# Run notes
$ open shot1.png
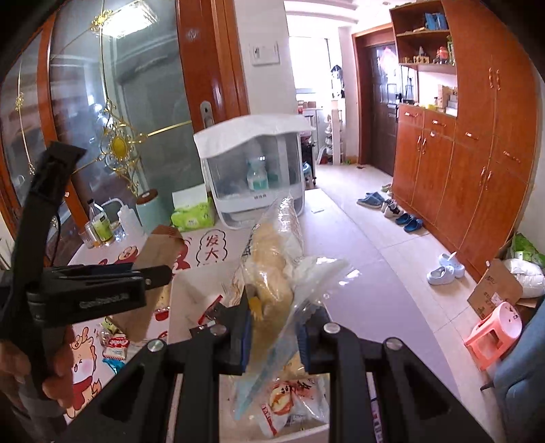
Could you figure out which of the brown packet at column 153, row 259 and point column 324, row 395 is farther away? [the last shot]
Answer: point column 324, row 395
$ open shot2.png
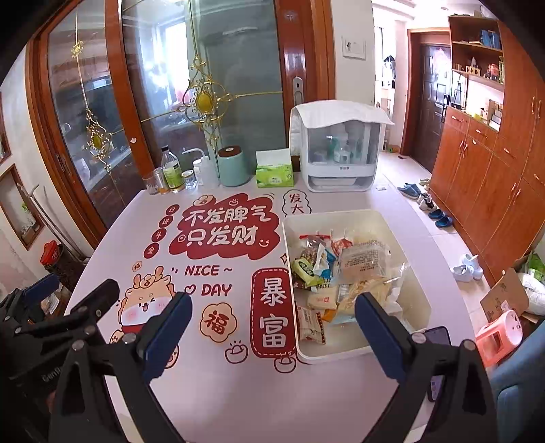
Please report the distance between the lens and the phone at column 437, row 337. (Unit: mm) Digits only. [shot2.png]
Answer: 287
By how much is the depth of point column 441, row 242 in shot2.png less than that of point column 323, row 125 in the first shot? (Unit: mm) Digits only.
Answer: 1412
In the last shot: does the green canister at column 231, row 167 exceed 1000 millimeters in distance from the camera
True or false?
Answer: false
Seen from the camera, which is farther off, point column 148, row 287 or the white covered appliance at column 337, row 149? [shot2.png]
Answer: white covered appliance at column 337, row 149
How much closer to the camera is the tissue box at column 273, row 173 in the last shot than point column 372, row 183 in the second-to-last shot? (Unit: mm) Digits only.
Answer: 1677
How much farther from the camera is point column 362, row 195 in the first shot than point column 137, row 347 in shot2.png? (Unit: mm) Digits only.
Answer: 2080
